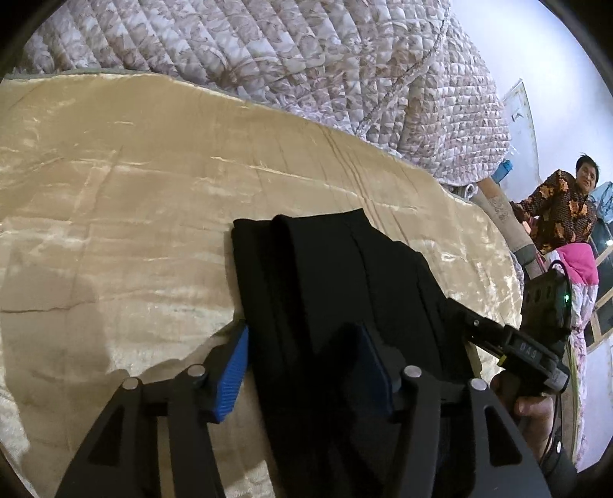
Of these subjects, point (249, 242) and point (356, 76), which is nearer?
point (249, 242)

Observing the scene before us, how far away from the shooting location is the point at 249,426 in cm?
9.0

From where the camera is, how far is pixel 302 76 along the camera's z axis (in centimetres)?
30.7

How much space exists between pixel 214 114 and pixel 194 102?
0.118 feet

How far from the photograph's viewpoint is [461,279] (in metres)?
0.301

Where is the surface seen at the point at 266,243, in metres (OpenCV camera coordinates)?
(-0.023, -0.012, 0.143)

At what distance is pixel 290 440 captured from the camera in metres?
0.088

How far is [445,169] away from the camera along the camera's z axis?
634 millimetres

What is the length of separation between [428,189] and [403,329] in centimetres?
39.1

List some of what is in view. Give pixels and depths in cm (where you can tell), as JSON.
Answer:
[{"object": "black pants", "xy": [337, 290], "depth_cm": 13.8}, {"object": "quilted floral blanket", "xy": [306, 57]}, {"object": "tan velvet sheet", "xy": [114, 214], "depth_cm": 10.6}, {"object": "patterned shirt", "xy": [559, 211]}]

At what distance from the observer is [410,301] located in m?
0.168

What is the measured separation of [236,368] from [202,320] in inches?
1.35

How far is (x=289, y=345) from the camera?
113 mm

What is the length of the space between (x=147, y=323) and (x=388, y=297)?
150mm

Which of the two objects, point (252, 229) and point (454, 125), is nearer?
point (252, 229)

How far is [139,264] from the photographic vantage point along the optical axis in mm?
103

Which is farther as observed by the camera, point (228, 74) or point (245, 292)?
point (228, 74)

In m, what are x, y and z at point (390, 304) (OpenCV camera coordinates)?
(0.061, 0.029, 0.156)
